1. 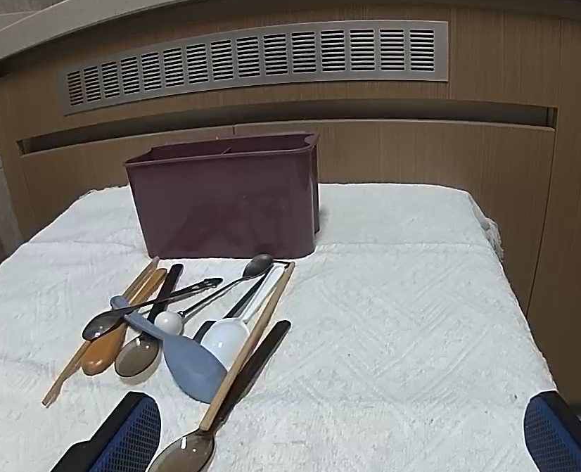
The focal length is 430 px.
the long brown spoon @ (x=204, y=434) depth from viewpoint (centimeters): 23
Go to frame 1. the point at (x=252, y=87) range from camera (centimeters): 57
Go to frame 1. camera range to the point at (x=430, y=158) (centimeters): 56
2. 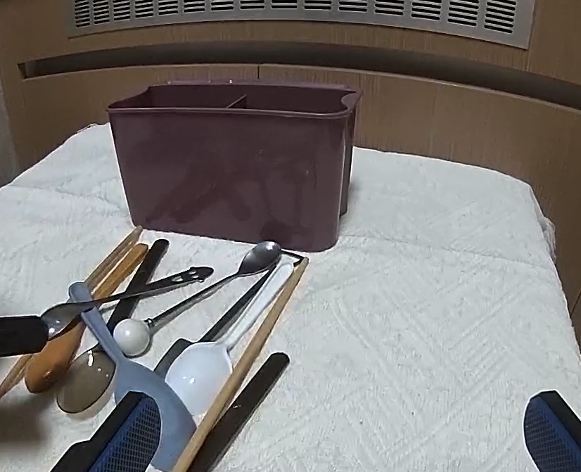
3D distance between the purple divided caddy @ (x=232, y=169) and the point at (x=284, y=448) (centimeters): 19
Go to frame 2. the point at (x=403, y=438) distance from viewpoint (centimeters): 19
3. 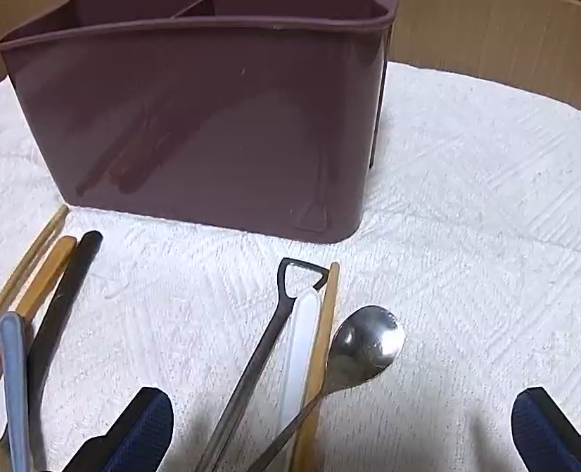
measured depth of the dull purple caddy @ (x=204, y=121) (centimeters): 17
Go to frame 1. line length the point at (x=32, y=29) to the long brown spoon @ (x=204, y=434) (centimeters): 69
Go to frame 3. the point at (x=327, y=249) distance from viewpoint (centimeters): 20
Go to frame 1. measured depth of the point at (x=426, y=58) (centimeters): 50
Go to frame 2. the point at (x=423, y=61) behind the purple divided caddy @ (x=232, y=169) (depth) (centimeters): 12
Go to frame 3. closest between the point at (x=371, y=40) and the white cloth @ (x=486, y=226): point at (x=371, y=40)
